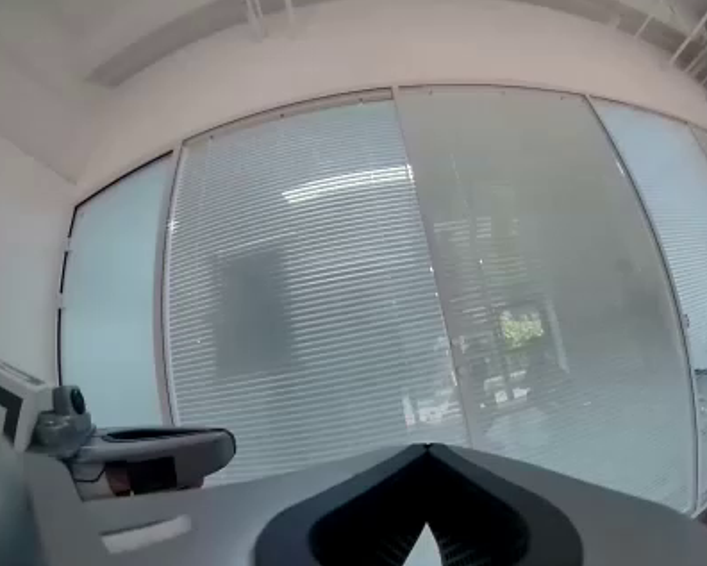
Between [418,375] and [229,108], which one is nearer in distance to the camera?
[418,375]

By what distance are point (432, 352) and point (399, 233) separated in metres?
0.373

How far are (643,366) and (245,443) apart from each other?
1308 mm

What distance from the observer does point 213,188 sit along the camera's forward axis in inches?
40.52

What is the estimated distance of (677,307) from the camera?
0.517 m

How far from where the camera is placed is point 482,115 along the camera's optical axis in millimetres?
885

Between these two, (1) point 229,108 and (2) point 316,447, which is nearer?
(2) point 316,447

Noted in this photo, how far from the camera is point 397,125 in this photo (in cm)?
93.7

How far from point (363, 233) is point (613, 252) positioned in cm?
84.7

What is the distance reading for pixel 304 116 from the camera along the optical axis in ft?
3.408

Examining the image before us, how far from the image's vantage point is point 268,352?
0.799m

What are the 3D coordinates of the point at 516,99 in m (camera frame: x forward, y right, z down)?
(0.884, 0.608, -0.795)

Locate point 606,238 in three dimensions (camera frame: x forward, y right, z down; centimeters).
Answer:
(65.7, 83.1, -18.9)

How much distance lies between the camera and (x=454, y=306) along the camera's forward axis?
0.717m

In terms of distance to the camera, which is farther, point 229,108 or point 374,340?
point 229,108

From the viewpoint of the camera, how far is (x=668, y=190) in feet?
2.080

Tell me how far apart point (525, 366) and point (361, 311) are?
50.2cm

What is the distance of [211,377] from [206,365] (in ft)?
0.145

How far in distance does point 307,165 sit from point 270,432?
872 mm

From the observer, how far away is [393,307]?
2.485 ft

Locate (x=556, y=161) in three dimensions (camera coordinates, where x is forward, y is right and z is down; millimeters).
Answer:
(772, 698, -480)
